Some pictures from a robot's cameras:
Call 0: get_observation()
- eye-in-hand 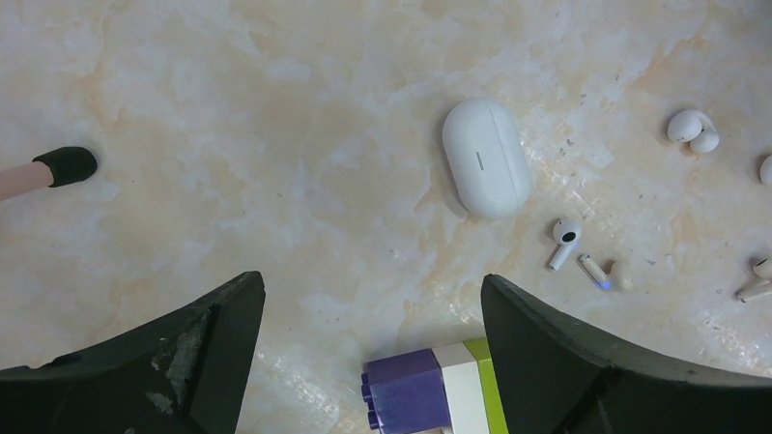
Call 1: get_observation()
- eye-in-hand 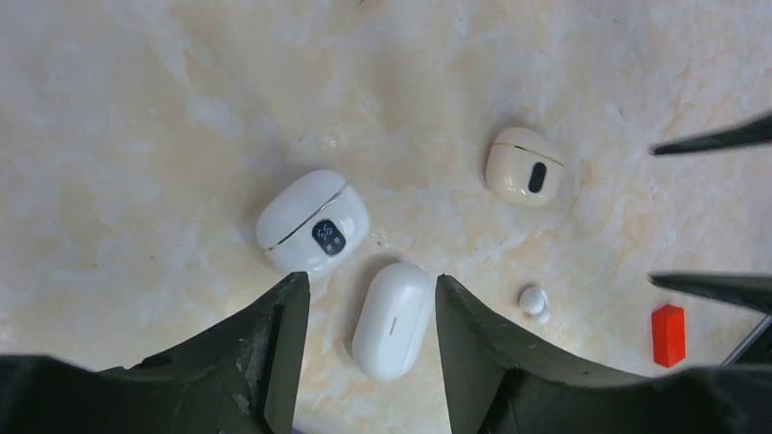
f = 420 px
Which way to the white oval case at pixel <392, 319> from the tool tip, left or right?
Right
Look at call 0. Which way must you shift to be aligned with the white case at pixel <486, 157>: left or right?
Right
